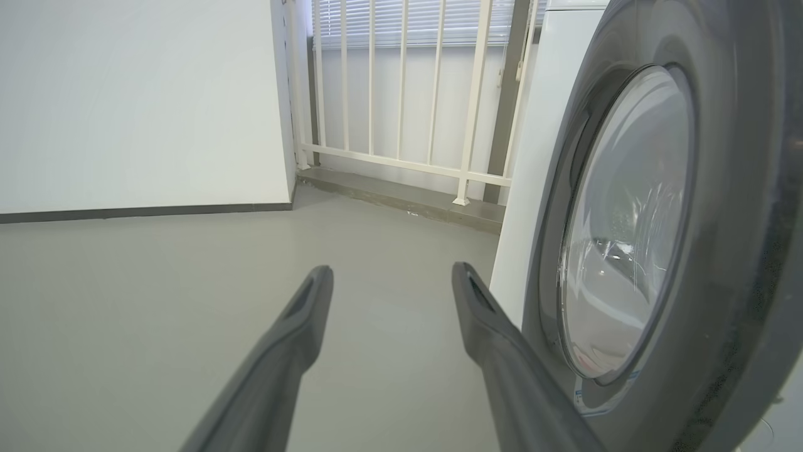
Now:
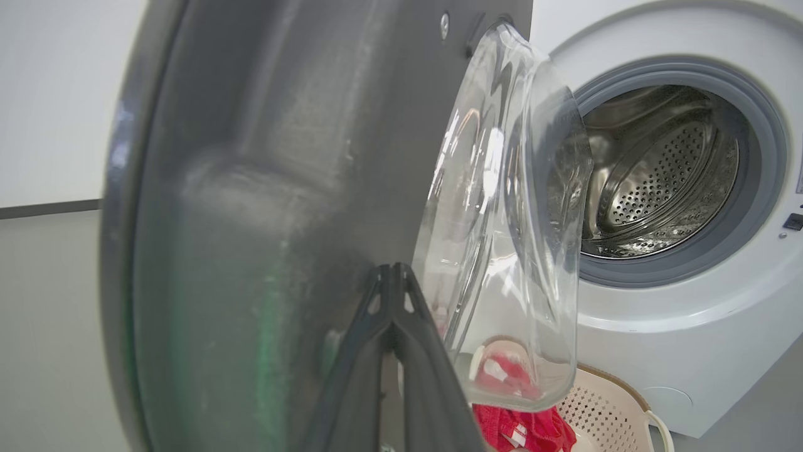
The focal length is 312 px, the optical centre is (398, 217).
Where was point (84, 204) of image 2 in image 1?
[198, 211]
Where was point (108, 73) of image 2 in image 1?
[229, 104]
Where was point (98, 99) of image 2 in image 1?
[219, 125]
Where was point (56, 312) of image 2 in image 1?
[178, 293]
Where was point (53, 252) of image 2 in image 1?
[176, 247]
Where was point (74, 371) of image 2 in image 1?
[193, 340]
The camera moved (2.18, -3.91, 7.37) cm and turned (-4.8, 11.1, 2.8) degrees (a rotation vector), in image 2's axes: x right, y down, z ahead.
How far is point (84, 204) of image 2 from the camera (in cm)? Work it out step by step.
Match in image 1: (198, 211)
Lens distortion: too large to triangulate
Depth ~ 121.1 cm
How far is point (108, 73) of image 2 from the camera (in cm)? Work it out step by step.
Match in image 1: (229, 104)
Lens distortion: too large to triangulate
Depth ~ 106.0 cm
